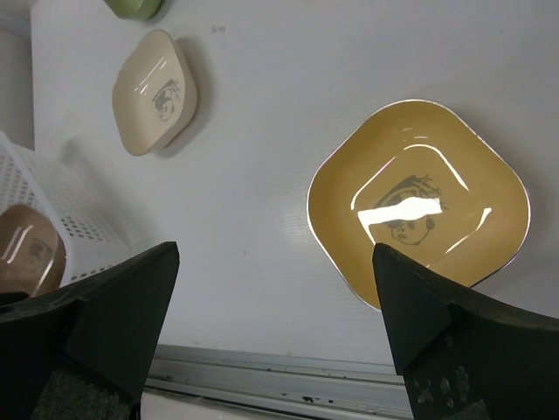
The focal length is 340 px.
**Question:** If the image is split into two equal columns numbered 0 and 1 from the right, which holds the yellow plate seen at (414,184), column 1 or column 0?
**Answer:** column 0

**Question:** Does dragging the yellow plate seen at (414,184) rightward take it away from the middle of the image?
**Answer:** yes

